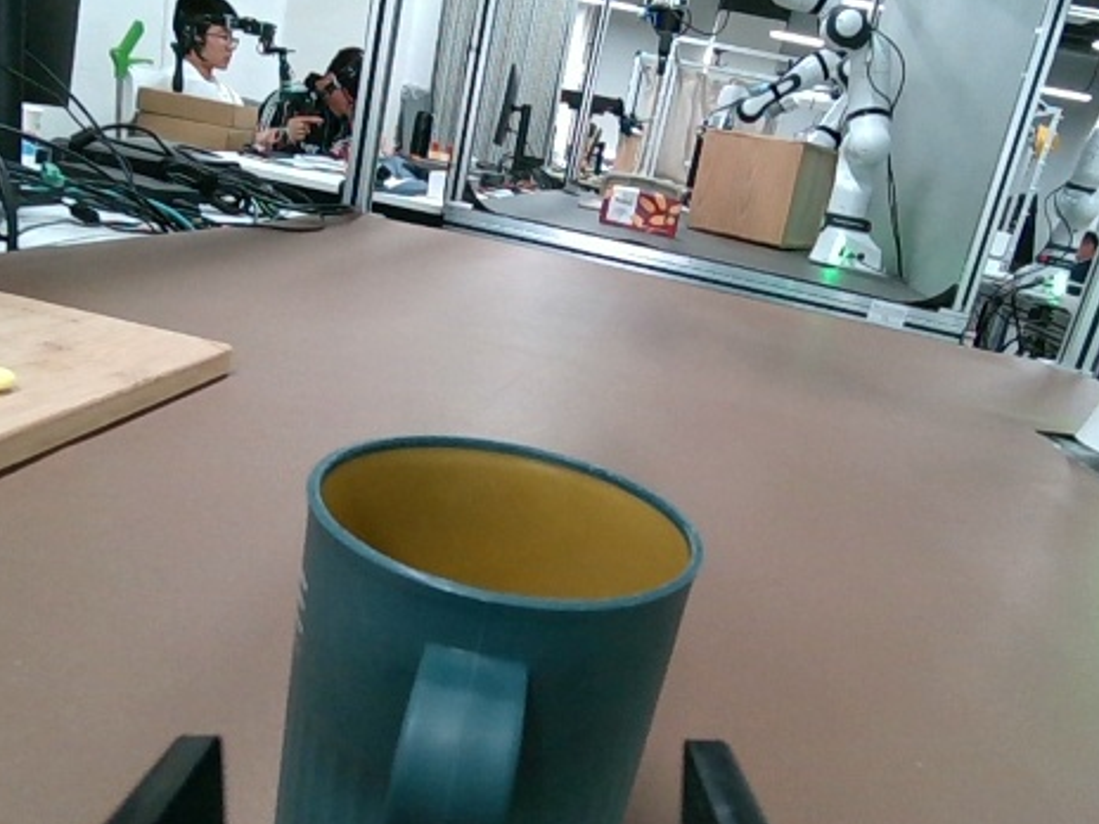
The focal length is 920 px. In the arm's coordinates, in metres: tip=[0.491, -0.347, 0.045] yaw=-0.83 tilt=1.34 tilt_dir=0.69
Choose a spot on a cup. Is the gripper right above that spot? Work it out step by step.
Cup: at (486, 706)
Spot straight below the gripper: (454, 764)
Gap right in the picture: about 0.002 m
Gap up in the picture: about -0.011 m (measured in the arm's xy plane; from this camera angle, the point appears above the landing spot)
Picture right, in the arm's axes = (cos(yaw), sin(yaw)) = (cos(-0.83), sin(-0.83)) = (0.675, -0.738)
Picture up, in the arm's axes = (-sin(yaw), cos(yaw)) = (0.738, 0.675)
Move = gap right * picture right + gap up * picture up = 0.002 * (0.675, -0.738) + (-0.011) * (0.738, 0.675) = (-0.007, -0.009) m
Goal = tip + move = (0.491, -0.347) + (-0.007, -0.009) = (0.484, -0.356) m
Distance to move = sqrt((-0.007)^2 + (-0.009)^2) = 0.011 m
Lined up (within 0.02 m)? 0.011 < 0.02, so yes
